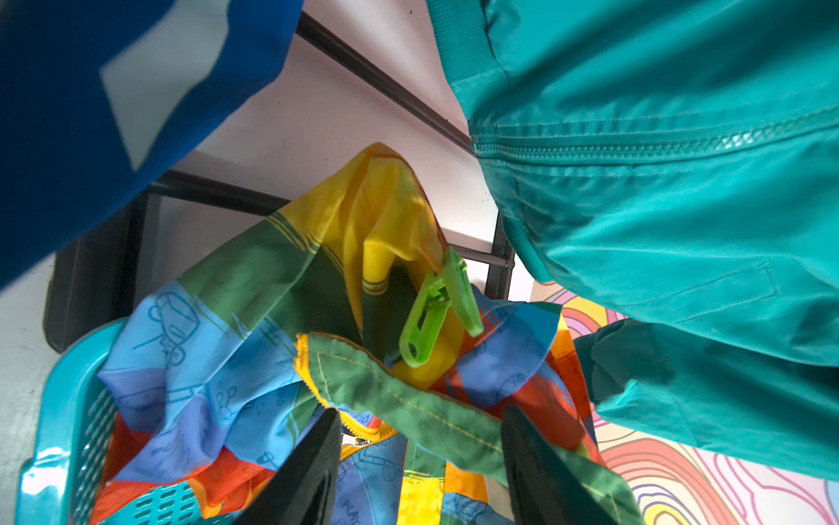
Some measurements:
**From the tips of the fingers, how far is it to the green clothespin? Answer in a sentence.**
The distance from the fingertips to the green clothespin is 48 millimeters.

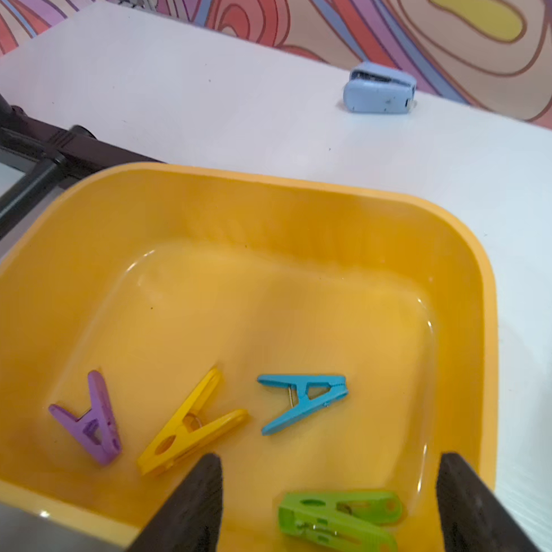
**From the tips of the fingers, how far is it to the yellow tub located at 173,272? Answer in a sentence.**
The distance from the fingertips to the yellow tub is 201 millimeters.

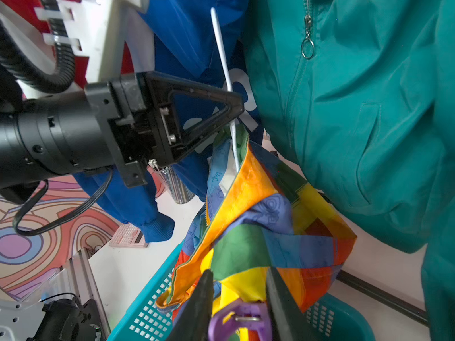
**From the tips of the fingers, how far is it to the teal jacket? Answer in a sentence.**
The distance from the fingertips to the teal jacket is 155 millimeters.

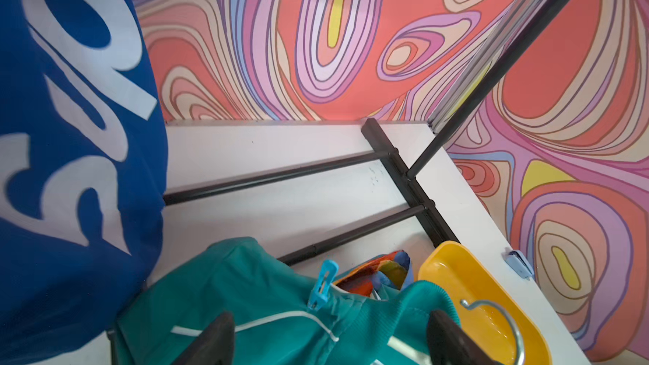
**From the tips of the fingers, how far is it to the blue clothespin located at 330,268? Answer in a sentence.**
The distance from the fingertips to the blue clothespin located at 330,268 is 82 millimeters.

